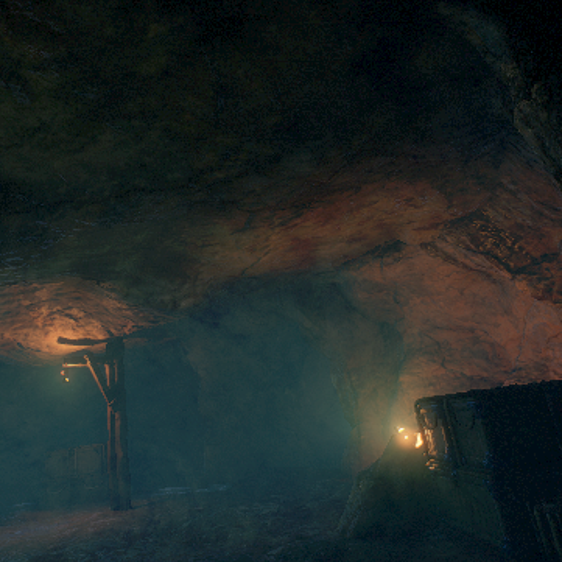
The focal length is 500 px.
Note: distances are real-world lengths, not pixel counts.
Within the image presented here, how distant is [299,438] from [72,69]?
17285 millimetres

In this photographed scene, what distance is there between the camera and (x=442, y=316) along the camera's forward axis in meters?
12.1

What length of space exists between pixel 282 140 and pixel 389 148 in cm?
161

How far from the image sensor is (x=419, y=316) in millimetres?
12658

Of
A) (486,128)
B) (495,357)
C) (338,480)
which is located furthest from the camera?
(338,480)

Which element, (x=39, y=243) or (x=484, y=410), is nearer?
(x=484, y=410)

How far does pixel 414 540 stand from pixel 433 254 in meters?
5.53

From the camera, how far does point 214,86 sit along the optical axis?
4.61 metres

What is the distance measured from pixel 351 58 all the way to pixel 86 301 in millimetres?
10042

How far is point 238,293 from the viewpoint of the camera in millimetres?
13453

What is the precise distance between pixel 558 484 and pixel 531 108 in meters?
4.71

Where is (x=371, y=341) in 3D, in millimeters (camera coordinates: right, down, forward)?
(2403, 1576, 14036)

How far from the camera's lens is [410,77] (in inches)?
210

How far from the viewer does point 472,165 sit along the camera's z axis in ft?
25.3

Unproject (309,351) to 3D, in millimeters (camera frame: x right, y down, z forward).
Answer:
(1046, 2688, 20366)

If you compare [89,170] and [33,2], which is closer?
[33,2]

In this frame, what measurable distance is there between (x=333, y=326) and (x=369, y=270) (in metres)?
2.83

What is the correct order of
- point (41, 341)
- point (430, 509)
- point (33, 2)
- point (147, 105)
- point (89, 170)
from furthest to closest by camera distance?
1. point (41, 341)
2. point (430, 509)
3. point (89, 170)
4. point (147, 105)
5. point (33, 2)

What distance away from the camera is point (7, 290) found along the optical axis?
1136 centimetres

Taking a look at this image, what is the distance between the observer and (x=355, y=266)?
39.7ft

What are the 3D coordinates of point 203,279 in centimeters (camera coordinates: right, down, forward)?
(-170, -7, 1069)

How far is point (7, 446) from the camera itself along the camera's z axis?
2021 cm

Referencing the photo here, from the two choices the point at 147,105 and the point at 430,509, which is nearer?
the point at 147,105
